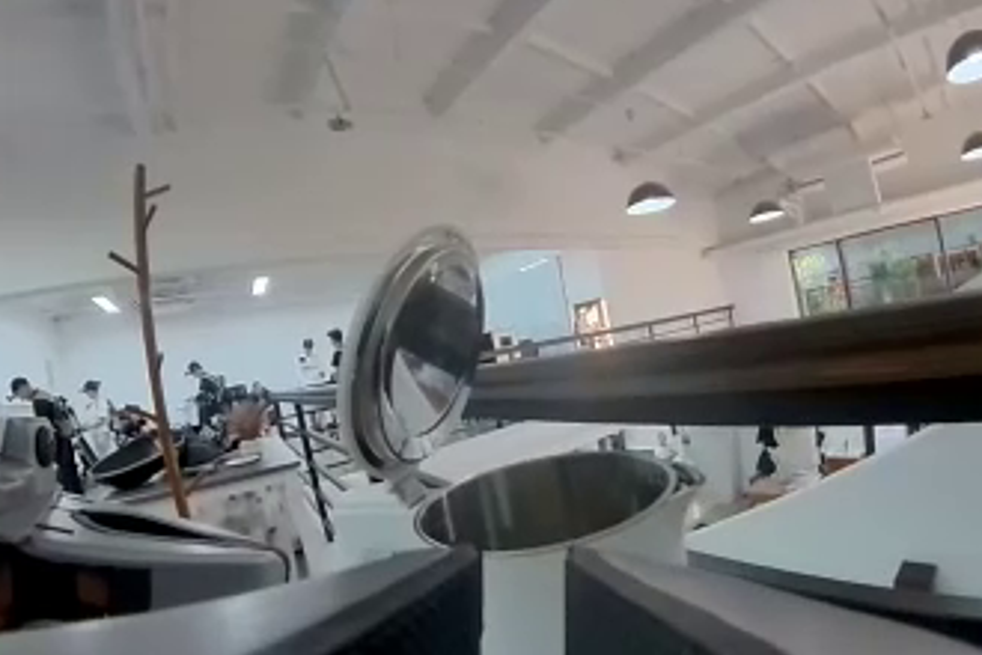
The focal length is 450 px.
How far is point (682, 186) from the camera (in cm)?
591.2
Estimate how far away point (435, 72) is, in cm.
393.3
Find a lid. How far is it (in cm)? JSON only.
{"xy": [412, 352], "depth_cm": 20.4}
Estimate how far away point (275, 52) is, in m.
2.962
